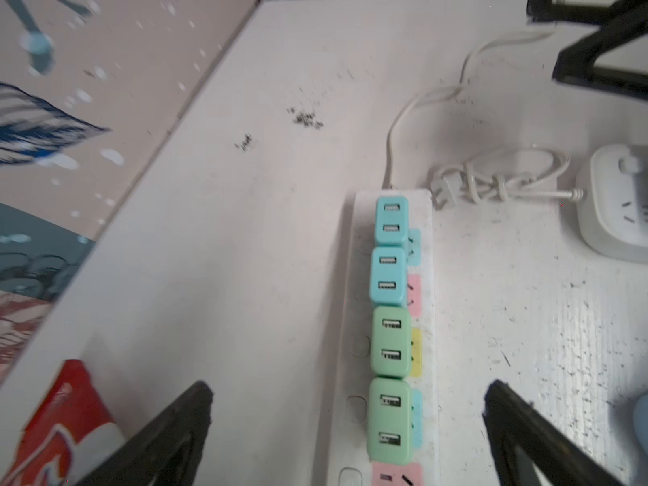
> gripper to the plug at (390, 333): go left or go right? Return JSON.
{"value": "right"}
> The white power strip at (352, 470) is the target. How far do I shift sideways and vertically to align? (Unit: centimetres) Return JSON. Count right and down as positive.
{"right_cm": 0.5, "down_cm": 13.3}
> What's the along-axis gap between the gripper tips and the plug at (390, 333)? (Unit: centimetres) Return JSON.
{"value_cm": 7.4}
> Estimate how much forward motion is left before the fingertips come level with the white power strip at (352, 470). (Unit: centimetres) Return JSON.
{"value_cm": 4.1}
